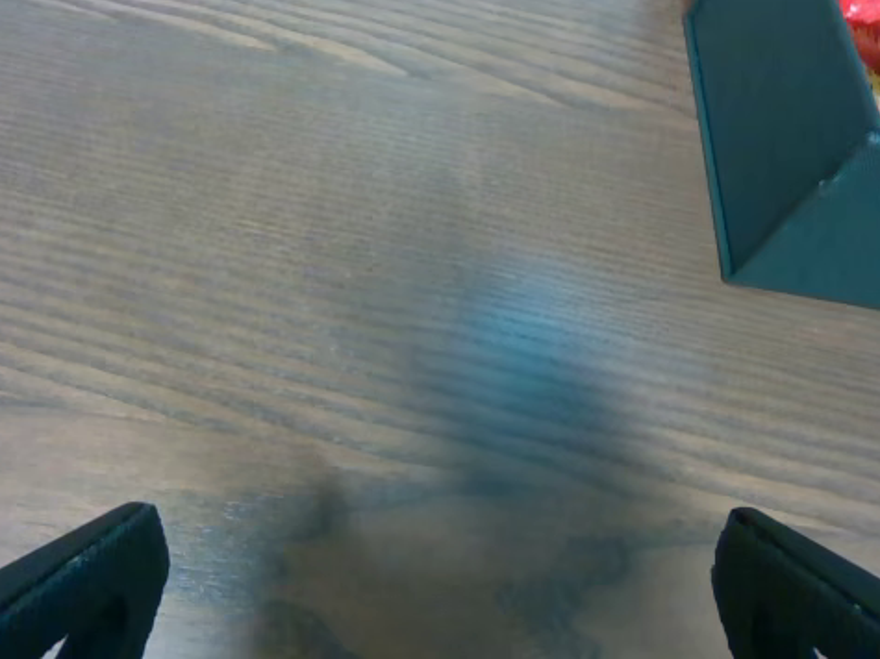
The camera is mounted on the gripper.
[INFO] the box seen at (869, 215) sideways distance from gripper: Right 14.3 cm.
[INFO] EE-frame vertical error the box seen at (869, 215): Up 1.9 cm.
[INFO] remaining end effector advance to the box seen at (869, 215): 12.1 cm.
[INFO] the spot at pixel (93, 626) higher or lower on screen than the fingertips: Lower.
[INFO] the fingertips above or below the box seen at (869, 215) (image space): Below.
